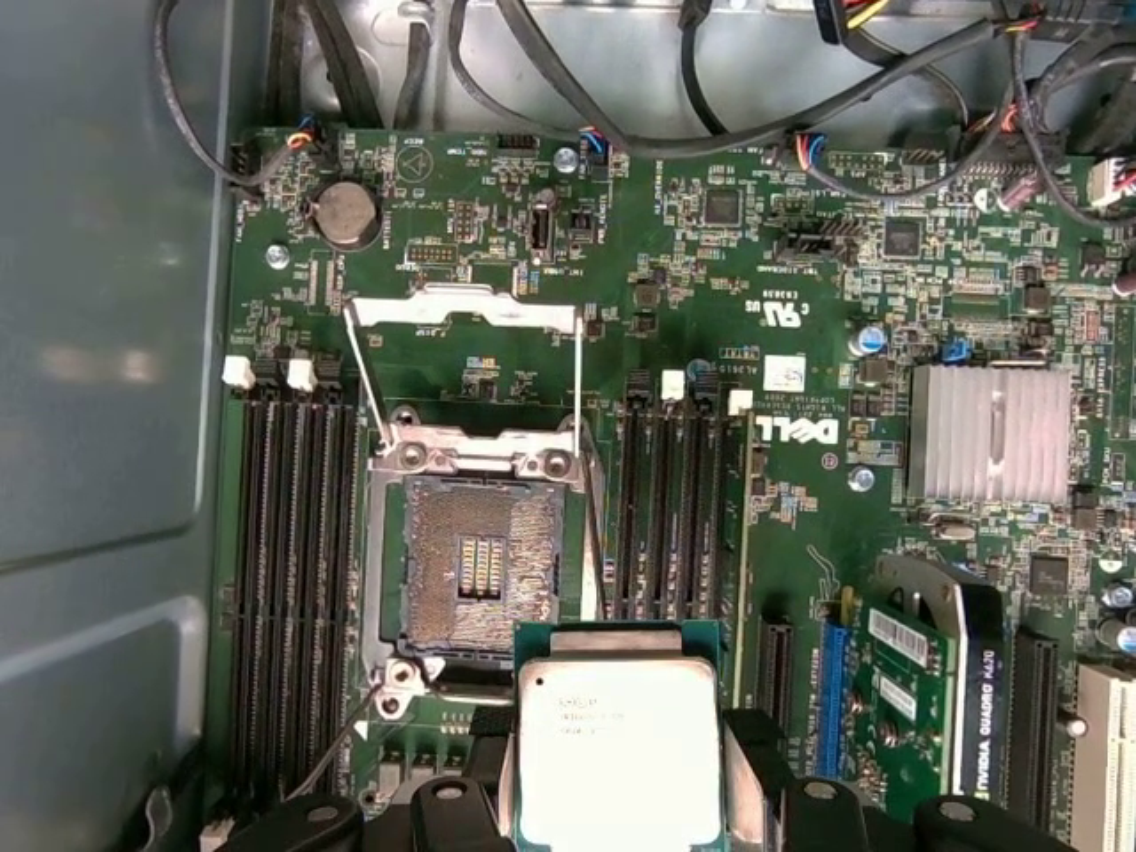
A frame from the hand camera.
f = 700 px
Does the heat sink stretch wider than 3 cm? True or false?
true
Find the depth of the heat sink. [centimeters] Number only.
21.2
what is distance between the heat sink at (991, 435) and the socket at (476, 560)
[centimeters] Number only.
16.4
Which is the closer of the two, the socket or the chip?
chip
